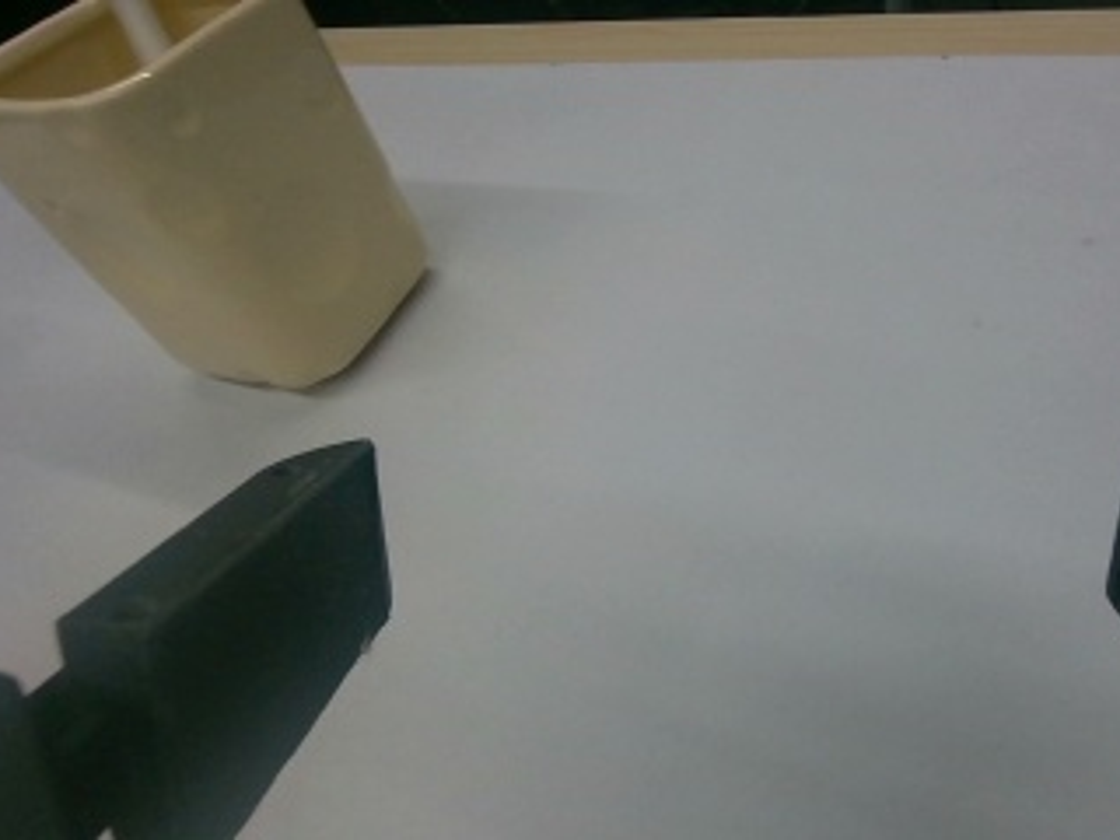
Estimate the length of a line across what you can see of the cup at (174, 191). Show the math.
True size ≈ 9.9 cm
Edge pixels: (92, 274), (320, 47)
Size in the image = √((320 − 92)² + (274 − 47)²) = 322 px
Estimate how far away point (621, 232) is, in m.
0.30
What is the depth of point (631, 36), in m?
0.44
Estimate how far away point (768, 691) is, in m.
0.17
